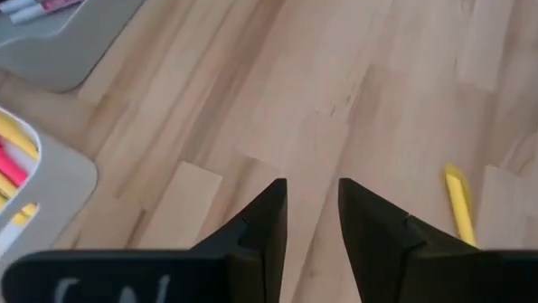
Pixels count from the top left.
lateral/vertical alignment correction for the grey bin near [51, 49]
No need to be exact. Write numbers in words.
left: two hundred millimetres and up: forty-seven millimetres

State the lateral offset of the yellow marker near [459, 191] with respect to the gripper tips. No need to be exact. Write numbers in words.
right: one hundred forty-eight millimetres

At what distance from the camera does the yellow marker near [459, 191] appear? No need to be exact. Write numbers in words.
two hundred sixty-eight millimetres

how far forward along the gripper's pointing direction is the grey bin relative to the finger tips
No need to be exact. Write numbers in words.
one hundred forty-six millimetres

